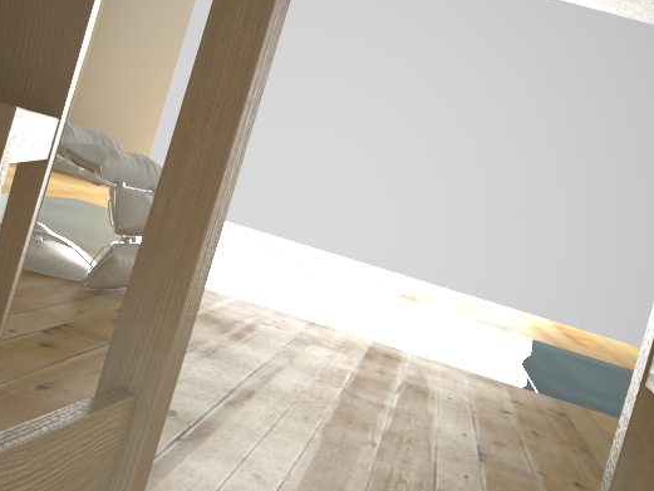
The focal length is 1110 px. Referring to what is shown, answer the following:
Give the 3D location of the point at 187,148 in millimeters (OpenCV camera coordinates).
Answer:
(-119, -83, 945)

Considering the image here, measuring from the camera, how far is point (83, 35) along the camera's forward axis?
126 centimetres

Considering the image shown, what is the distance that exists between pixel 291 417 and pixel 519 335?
4.12m

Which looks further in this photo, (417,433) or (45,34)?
(417,433)

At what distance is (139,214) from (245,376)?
2.43ft

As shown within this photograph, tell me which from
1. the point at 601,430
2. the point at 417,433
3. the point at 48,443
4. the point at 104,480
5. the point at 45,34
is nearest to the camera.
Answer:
the point at 48,443

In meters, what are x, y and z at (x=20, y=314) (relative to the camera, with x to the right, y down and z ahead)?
(-0.67, 0.15, 2.43)

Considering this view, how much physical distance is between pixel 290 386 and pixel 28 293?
703mm

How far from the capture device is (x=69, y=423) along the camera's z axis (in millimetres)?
799

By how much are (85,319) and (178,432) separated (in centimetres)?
85

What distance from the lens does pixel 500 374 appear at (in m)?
4.05

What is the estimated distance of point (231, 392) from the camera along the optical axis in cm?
229

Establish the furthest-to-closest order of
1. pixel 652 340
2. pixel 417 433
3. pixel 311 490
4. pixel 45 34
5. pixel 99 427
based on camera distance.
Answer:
pixel 417 433
pixel 311 490
pixel 45 34
pixel 99 427
pixel 652 340

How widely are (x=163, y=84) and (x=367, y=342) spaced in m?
5.72

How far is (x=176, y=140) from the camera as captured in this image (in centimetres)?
95

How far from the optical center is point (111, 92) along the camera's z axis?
30.0 feet

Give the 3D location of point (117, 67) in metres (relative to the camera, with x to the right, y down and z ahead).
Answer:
(-1.74, -1.48, 9.13)

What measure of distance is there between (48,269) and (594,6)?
21.4ft

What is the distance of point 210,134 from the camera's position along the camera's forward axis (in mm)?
942

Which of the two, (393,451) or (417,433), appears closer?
(393,451)

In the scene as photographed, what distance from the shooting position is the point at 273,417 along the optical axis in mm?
2171

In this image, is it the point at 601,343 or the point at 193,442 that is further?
the point at 601,343

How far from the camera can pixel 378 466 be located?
2.03 meters
